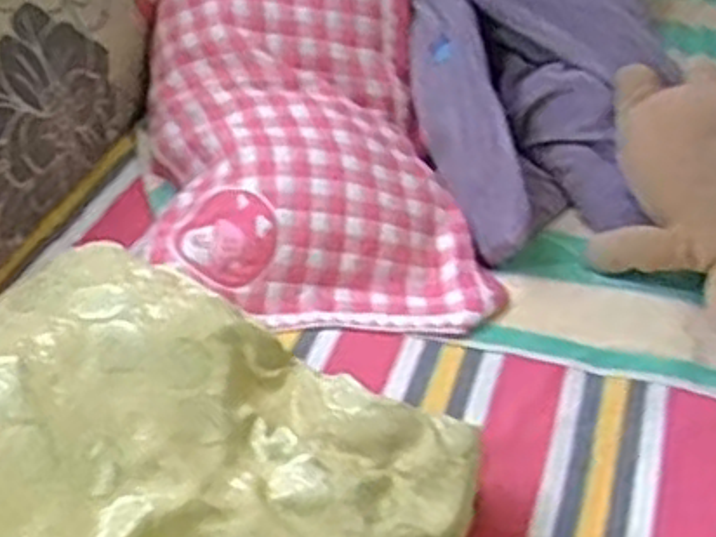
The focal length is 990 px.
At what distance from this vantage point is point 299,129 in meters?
1.23

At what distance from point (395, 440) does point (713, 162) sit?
0.59 meters

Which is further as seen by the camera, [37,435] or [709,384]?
[709,384]

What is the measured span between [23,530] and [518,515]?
479mm

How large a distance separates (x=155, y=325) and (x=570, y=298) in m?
0.57

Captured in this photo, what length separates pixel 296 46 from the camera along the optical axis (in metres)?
1.33

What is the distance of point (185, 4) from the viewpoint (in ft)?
4.38

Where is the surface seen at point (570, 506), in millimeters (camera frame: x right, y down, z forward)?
(206, 233, 1015)

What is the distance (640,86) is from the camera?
133.7 cm

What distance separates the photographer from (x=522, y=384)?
3.618ft

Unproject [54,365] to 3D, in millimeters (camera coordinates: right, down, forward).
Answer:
(-272, 88, 872)

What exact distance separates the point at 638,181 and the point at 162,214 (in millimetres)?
597

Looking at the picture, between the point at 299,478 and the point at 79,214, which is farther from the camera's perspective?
the point at 79,214

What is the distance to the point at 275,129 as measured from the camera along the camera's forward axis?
3.995 feet

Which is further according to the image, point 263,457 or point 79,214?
point 79,214

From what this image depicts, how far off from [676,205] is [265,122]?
19.92 inches

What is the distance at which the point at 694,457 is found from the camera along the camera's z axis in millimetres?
1082

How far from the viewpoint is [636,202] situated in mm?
1312

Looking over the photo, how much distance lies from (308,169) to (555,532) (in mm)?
488

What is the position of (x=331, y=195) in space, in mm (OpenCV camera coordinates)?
(-33, -86, 1177)

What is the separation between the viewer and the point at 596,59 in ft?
4.53

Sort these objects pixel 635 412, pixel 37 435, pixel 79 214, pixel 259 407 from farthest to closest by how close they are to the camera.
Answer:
pixel 79 214
pixel 635 412
pixel 259 407
pixel 37 435

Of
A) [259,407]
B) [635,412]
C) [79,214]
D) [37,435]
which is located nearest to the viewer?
[37,435]
